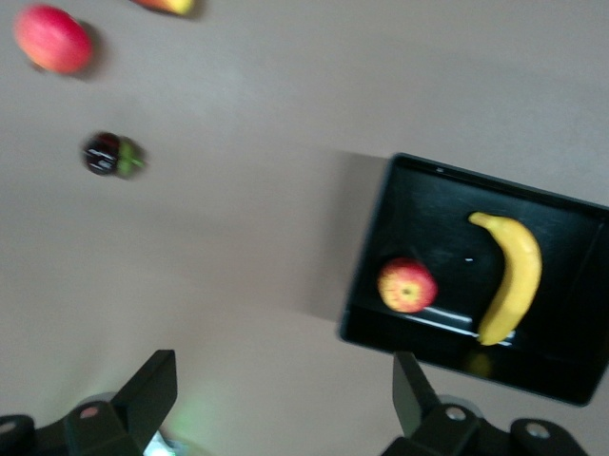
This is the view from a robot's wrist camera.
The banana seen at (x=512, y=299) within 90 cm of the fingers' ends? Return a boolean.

true

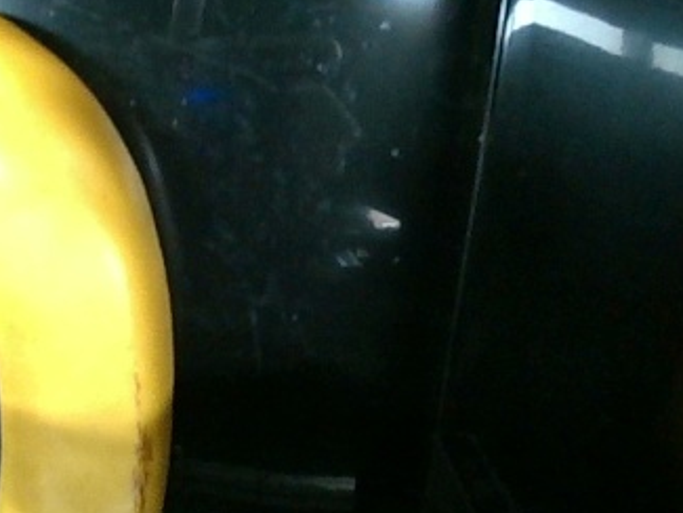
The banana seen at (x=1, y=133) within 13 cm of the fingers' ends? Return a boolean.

true

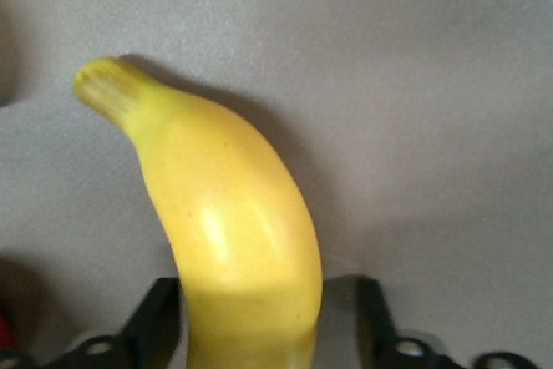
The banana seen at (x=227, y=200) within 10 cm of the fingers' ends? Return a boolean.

true

